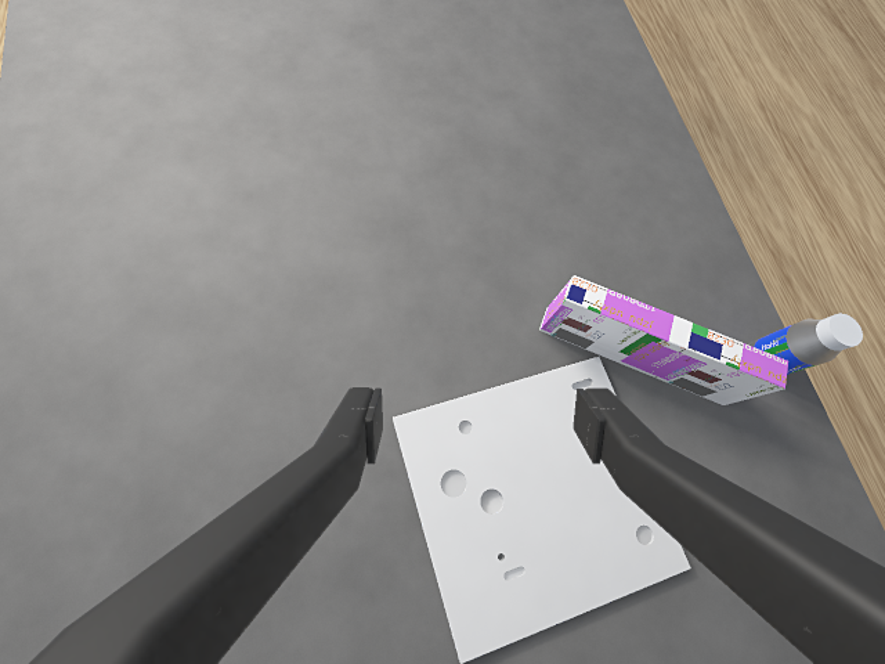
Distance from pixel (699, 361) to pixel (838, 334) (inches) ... 4.6
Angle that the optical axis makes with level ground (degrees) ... 70
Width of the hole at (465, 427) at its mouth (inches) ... 0.5
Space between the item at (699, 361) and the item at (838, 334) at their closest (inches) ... 1.2
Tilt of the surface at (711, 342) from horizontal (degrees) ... 0
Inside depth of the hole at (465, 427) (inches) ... 0.2
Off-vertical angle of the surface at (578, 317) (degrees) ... 0
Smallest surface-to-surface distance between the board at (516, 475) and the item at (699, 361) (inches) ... 0.2
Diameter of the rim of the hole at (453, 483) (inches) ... 0.9
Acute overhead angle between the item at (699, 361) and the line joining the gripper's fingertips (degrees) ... 22
